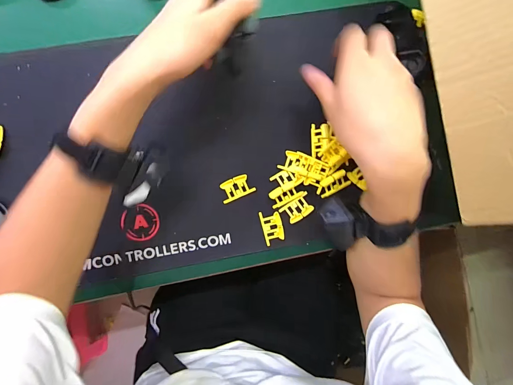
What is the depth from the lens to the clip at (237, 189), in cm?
35.5
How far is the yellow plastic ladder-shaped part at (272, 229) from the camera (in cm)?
36.0
